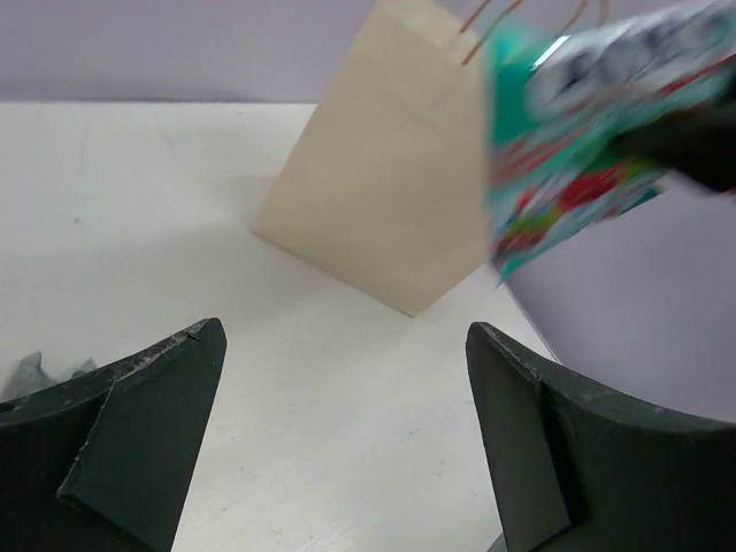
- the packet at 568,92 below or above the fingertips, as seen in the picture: above
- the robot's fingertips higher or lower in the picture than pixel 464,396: higher
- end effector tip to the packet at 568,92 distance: 5 in
